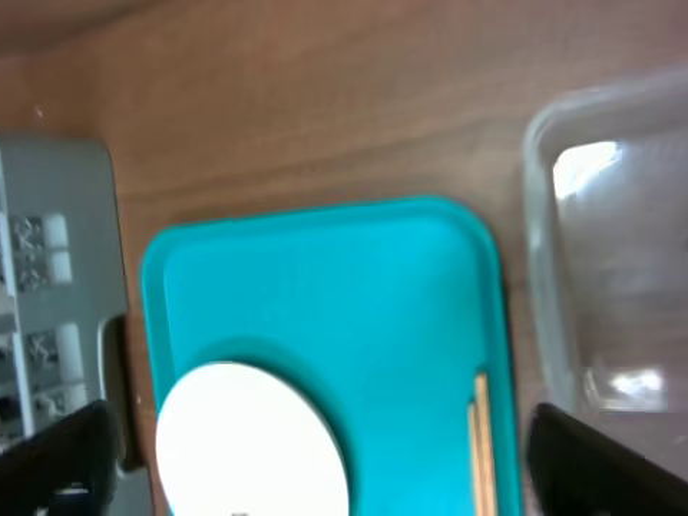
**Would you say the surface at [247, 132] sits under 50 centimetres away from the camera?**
yes

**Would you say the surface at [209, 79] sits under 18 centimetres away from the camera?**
no

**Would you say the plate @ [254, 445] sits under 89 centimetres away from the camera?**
yes

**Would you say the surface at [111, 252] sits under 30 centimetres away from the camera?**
no

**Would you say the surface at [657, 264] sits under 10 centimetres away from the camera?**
no

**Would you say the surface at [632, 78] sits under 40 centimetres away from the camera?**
yes

